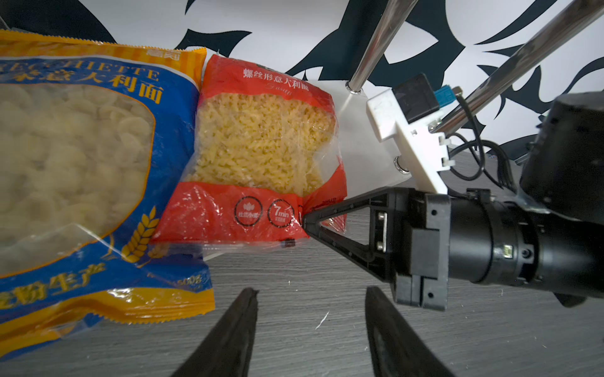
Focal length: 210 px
How far does the TCP still need to travel forward to reach the level of the blue bag seen at (75, 157)?
Answer:
65 millimeters.
my fingertips and the red bag seen at (261, 140): how far apart?
Answer:
140 millimeters.
State the up/down offset of the blue bag seen at (75, 157) from the gripper's pointing line in the tool frame.
Answer:
40 millimeters up.
Which way to the blue bag seen at (75, 157) from the tool tip, left or right?
Answer:
Left.
